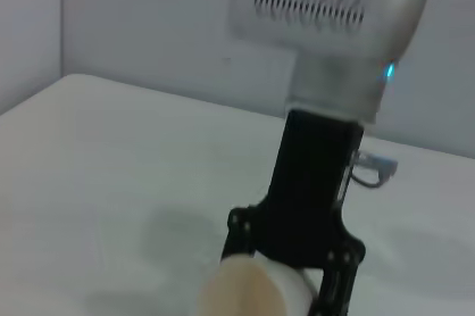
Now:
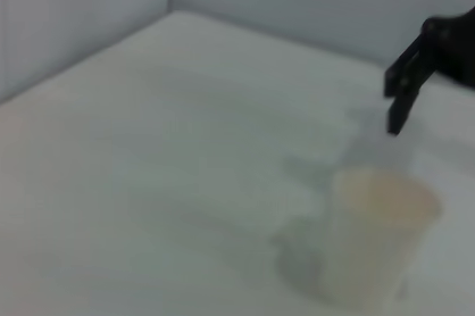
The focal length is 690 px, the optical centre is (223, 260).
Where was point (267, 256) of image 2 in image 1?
out of view
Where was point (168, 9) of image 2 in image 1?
[61, 71]
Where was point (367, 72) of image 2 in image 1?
[262, 124]
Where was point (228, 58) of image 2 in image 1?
[125, 119]
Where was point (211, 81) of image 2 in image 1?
[108, 143]
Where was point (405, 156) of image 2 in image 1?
hidden
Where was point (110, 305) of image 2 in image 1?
out of view
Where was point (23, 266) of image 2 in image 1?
out of view
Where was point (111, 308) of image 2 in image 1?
out of view
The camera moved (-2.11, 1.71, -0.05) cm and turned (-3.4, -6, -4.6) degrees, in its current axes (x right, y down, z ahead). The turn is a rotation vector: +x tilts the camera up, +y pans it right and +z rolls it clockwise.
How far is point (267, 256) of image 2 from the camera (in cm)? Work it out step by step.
Match in image 1: out of view, so can't triangulate
Depth by eye ≈ 50.0 cm
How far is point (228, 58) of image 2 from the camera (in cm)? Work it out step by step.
Match in image 1: (125, 119)
Lens distortion: small
Corrected for the turn = (125, 119) rotated by (3.4, 6, 4.6) degrees = (210, 73)
Shift in x = 210 - 228 = -18 px
Pixels from centre = 210 - 223 = -13 px
Depth = (focal length · move right - pixels from centre · move ahead) / shift = (690 · (-2.11) - (-13) · (-0.05)) / (-18) = (-1455.9 - 0.65) / (-18) = -1456.55 / (-18) = 80.9 cm
